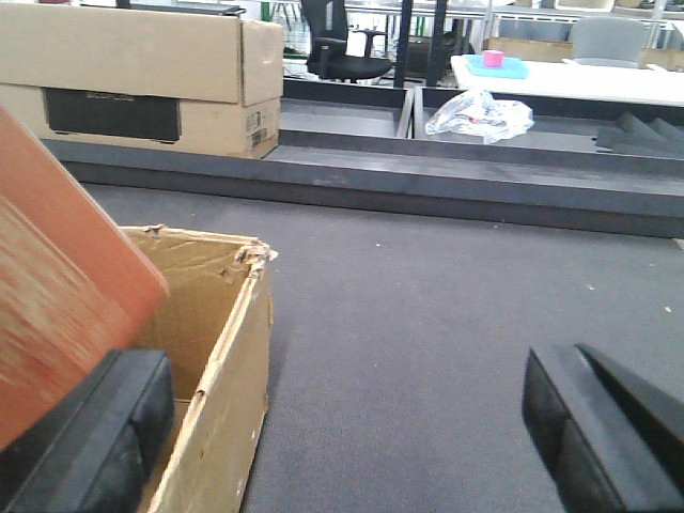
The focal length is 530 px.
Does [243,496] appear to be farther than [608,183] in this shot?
No

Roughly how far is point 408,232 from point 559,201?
0.828 ft

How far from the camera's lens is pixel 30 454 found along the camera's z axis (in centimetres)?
7.4

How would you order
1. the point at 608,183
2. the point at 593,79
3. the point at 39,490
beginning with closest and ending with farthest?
the point at 39,490
the point at 608,183
the point at 593,79

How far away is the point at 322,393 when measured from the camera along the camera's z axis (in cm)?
54.9

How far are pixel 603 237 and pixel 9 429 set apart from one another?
0.861 metres

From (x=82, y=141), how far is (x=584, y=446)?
3.266 feet

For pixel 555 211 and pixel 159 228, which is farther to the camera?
pixel 555 211

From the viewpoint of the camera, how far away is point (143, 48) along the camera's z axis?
84.9 cm

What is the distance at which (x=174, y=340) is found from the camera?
18.98 inches

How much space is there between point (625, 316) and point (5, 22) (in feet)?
3.334

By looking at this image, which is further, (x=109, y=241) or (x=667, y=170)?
(x=667, y=170)

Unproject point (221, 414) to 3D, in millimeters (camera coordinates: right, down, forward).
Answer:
(-74, 108, 327)

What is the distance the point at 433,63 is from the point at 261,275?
5.867ft

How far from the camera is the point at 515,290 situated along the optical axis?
0.727 metres

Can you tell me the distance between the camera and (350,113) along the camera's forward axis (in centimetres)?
163.9

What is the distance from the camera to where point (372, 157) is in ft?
3.685

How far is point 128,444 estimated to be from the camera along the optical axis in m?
0.083

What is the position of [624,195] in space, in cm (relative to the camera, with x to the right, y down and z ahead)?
(45.3, -7.2, 85.1)

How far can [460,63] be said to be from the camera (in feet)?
7.394

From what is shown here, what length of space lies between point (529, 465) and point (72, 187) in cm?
44.1

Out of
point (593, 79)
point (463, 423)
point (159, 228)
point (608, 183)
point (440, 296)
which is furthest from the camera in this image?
point (593, 79)

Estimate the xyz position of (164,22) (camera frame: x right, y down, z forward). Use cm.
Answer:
(-27.9, -34.2, 83.5)
